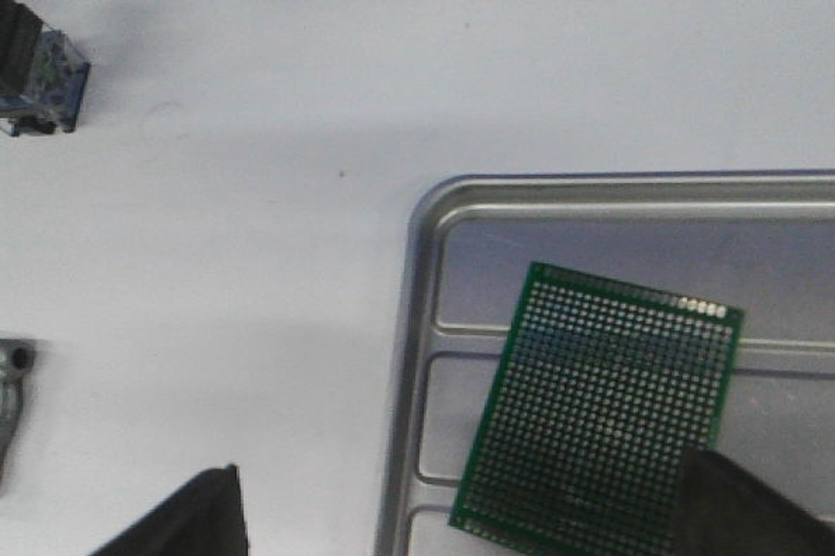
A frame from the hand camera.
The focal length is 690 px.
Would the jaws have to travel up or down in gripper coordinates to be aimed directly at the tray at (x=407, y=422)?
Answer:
Down.
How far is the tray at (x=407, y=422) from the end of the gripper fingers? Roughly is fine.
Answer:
3 in.
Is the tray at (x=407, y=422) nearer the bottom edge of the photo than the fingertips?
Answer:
No.
